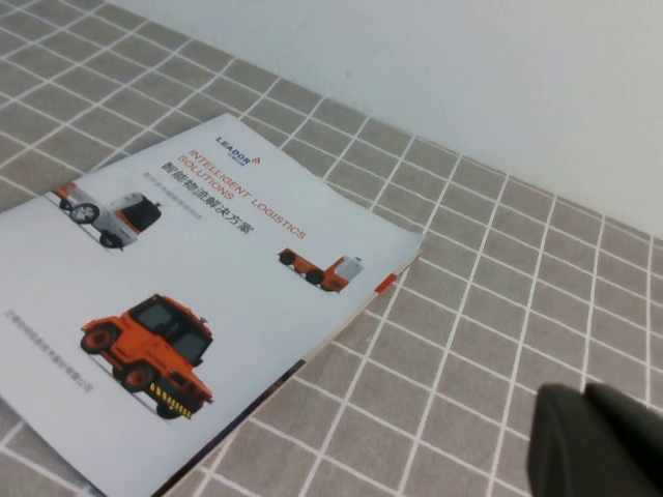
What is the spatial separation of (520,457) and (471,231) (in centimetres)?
20.6

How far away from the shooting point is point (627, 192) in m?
0.574

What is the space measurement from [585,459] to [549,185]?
1.801 feet

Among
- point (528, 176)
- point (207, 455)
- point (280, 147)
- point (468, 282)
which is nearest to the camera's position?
point (207, 455)

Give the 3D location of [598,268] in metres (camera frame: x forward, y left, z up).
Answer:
(0.541, -0.229, -0.006)

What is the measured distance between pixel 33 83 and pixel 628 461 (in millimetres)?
561

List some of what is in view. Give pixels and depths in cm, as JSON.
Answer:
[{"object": "book", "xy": [208, 300], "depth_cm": 40.5}]

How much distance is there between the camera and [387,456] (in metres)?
0.364

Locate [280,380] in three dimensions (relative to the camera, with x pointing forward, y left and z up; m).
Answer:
(0.377, 0.030, -0.071)

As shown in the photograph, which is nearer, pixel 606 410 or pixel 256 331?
pixel 606 410

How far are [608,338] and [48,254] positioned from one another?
1.327 ft

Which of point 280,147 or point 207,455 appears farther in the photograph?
point 280,147

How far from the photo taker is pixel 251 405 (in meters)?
0.361

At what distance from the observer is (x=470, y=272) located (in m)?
0.495

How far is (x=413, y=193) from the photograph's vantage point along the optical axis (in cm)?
54.9

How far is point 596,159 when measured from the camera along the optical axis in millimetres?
565

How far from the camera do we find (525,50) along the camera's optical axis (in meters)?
0.524

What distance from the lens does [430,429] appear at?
1.260 feet
